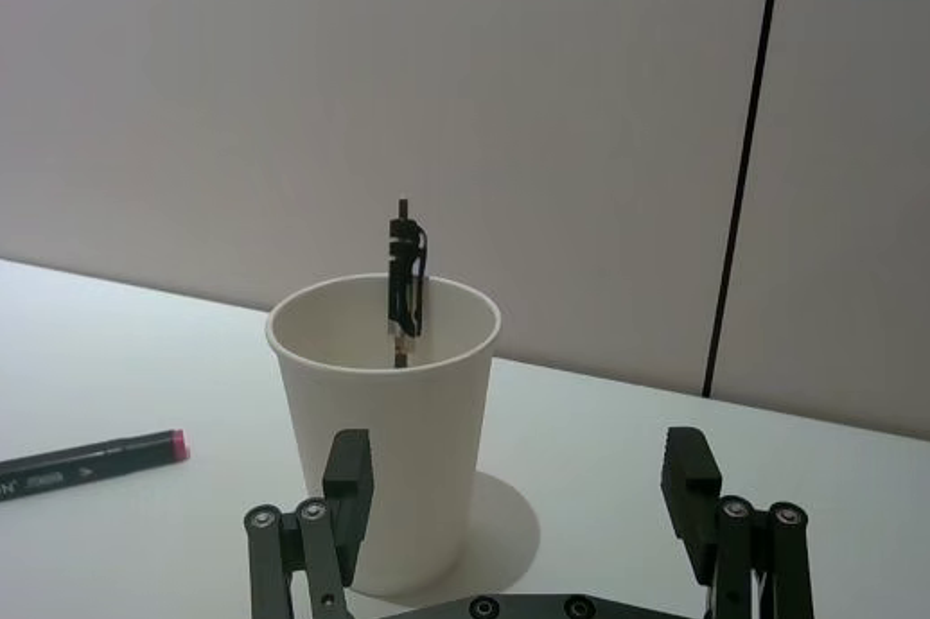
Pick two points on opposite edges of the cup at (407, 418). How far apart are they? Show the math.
True size ~ 12.6 cm
Opposite edges: (370, 275), (446, 568)
Size in pixels = sqrt((446 - 370)**2 + (568 - 275)**2) = 303 px
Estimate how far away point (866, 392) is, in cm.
40.5
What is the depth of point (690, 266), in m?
0.413
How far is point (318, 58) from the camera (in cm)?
44.7
